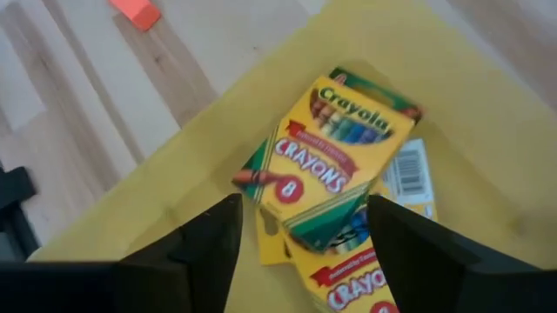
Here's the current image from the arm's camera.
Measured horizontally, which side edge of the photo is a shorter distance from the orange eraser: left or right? left
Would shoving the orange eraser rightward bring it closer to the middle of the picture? yes
